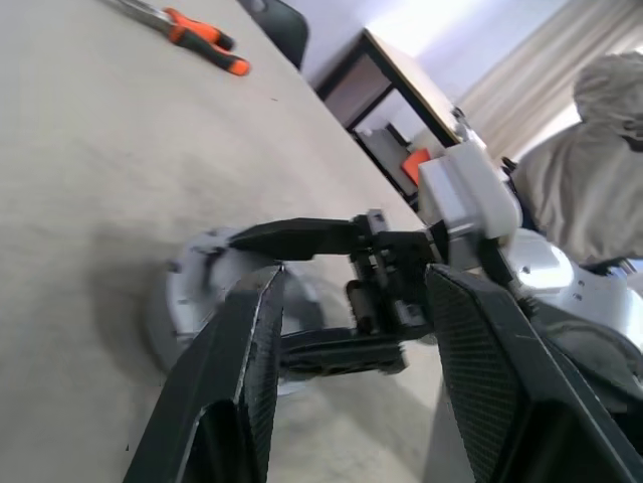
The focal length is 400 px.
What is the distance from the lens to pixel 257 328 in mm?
73

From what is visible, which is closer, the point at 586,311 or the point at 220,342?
the point at 220,342

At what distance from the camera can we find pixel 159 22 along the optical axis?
0.342m

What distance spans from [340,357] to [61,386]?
10.9 centimetres

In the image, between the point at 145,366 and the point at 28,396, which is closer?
the point at 28,396

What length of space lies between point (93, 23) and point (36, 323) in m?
0.252

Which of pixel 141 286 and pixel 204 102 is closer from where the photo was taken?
pixel 141 286

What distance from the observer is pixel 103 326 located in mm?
170

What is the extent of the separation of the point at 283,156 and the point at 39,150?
213 mm

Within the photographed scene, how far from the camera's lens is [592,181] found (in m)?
0.948

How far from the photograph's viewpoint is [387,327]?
0.654ft

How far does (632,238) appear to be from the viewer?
95.1cm

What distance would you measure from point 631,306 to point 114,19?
1.410 ft

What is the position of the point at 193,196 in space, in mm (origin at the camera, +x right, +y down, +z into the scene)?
(-85, -31, 264)

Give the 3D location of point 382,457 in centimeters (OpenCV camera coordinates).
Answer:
(3.7, 12.9, 23.6)

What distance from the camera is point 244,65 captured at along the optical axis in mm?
406

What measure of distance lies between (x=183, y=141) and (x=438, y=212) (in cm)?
20.2

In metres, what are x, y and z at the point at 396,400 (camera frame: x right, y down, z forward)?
(0.054, 0.112, 0.279)

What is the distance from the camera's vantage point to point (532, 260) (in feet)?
0.799

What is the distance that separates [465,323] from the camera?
0.262 ft

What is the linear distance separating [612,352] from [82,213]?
301 mm

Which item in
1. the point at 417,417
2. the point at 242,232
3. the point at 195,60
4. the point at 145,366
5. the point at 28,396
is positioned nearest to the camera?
the point at 28,396

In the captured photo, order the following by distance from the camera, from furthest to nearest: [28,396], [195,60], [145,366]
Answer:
1. [195,60]
2. [145,366]
3. [28,396]
